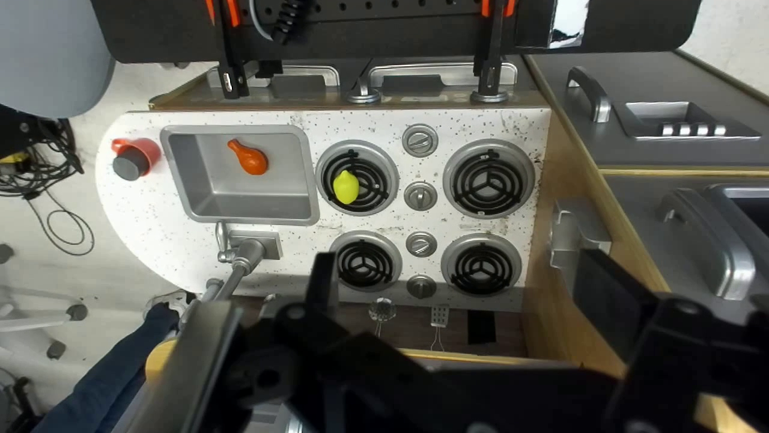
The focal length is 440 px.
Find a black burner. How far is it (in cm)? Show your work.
Position in the image: (487, 184)
Edges: (454, 198), (518, 172)
Apparent span = √((518 − 454)² + (198 − 172)²) = 69 px
Real span ≈ 10.0 cm
Distance from the camera = focal length × real span / apparent span = 440 × 10.0 / 69 = 63.8 cm
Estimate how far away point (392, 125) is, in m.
0.639
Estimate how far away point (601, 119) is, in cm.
52.9
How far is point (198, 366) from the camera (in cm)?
9.0
